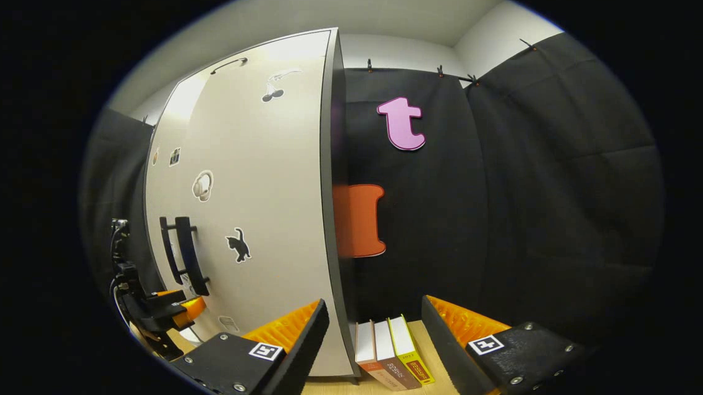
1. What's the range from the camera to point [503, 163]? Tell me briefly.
In this image, the depth of point [503, 163] is roughly 69.2 centimeters.
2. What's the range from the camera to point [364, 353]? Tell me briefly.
In this image, the depth of point [364, 353] is roughly 29.4 centimeters.
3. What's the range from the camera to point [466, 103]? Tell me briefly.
In this image, the depth of point [466, 103] is roughly 82.2 centimeters.
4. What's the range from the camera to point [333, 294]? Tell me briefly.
In this image, the depth of point [333, 294] is roughly 29.0 centimeters.
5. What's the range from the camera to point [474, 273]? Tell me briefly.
In this image, the depth of point [474, 273] is roughly 72.2 centimeters.
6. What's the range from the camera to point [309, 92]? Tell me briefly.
In this image, the depth of point [309, 92] is roughly 30.6 centimeters.
